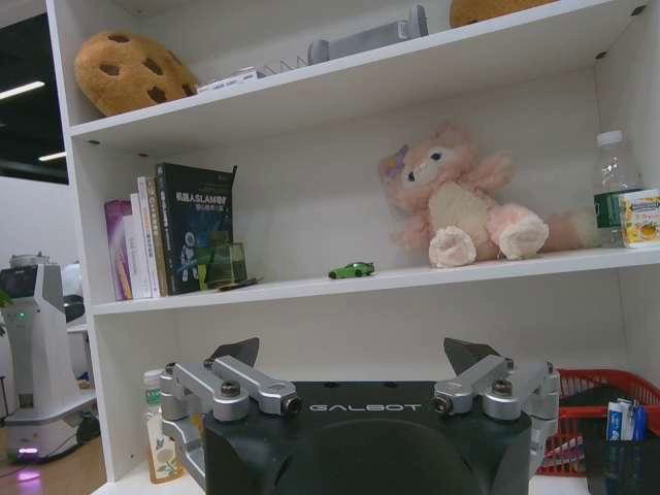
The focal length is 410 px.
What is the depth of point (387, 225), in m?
0.849
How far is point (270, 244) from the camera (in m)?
0.927
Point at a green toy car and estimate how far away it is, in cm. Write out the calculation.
Location: (351, 270)
Opposite edges: (329, 272), (375, 268)
Size in the image = √((375 - 329)² + (272 - 268)²) = 46 px
Real size ≈ 8.0 cm
Depth = focal length · real size / size in the image = 410 · 8.0 / 46 = 71.3 cm
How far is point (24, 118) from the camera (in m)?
6.344
